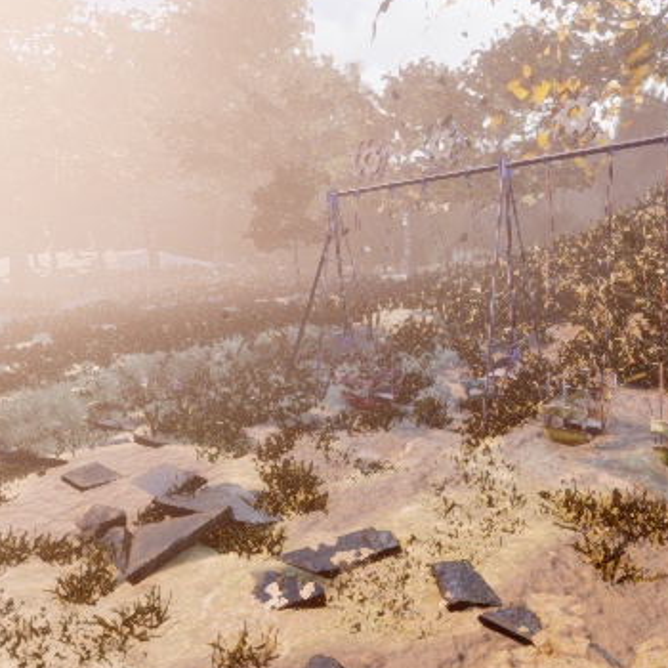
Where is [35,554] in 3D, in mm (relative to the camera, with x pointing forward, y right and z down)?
(10219, -4923, 3666)

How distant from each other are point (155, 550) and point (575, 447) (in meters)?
9.03

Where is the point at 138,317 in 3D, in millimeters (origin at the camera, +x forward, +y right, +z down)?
(36350, -11387, -877)

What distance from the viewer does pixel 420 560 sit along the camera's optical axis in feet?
29.6

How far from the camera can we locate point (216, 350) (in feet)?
78.7

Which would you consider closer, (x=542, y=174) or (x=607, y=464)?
(x=607, y=464)

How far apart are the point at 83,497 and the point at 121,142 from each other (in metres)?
60.7

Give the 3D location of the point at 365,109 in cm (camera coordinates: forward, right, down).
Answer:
(6131, 323, -2214)

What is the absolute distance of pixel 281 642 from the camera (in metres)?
7.53

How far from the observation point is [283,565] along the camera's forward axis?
9.33 meters

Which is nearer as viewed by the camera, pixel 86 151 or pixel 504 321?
pixel 504 321

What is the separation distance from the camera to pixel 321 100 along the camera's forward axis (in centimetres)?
5468

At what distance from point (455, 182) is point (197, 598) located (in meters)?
48.6

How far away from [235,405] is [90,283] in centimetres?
6635

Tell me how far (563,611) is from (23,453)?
13273mm

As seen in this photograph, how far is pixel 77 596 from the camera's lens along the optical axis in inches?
343

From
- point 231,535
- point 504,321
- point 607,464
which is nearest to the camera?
point 231,535

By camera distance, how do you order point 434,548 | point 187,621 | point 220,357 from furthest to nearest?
point 220,357 → point 434,548 → point 187,621

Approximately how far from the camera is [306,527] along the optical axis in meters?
10.5

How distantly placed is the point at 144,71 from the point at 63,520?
250 ft

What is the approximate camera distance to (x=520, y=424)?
1432 cm

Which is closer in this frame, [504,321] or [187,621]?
[187,621]

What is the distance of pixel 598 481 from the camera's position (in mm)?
11253
